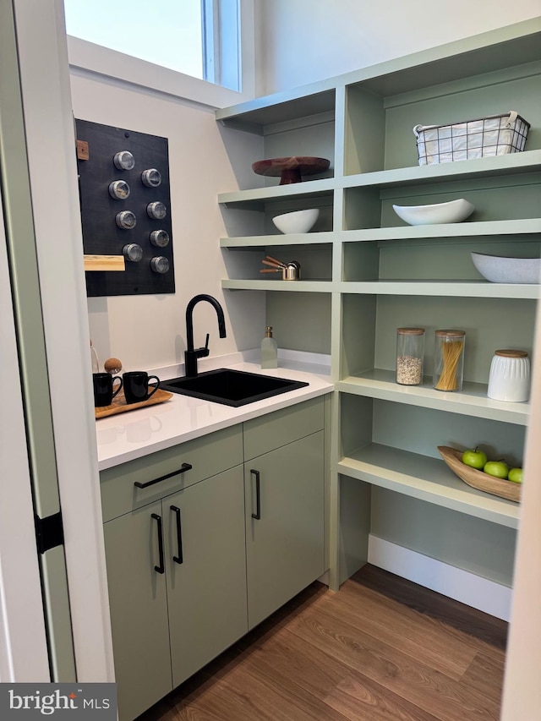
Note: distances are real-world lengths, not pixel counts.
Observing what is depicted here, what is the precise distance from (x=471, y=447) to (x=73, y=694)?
5.50 ft

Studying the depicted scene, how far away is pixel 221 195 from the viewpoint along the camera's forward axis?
2.40 m

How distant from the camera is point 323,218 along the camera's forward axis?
2.42 m

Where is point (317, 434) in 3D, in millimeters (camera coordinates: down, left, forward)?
(308, -194, 2139)

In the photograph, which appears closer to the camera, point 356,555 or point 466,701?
point 466,701

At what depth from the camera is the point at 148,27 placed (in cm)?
217

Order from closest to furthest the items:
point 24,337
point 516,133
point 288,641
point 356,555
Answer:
point 24,337 < point 516,133 < point 288,641 < point 356,555

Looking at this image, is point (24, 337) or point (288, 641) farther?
point (288, 641)

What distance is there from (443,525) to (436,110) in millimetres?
1729

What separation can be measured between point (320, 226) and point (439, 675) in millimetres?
1890

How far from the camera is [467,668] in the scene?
188cm

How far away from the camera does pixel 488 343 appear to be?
6.65ft

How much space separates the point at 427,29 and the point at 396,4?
19cm

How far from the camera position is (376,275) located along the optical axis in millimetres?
2301

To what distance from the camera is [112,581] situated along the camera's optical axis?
4.74 ft

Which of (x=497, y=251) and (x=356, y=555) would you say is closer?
(x=497, y=251)

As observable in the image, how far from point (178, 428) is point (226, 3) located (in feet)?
6.85

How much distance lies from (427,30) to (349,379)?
4.60ft

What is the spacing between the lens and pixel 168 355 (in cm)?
229

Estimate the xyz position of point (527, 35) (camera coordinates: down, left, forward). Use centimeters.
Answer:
(-98, -78, 157)

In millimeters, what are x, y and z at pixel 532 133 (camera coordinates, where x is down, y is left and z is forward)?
(-794, -917, 1811)

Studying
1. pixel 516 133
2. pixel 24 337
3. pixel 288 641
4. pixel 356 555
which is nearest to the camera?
pixel 24 337

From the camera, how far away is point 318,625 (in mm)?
2094
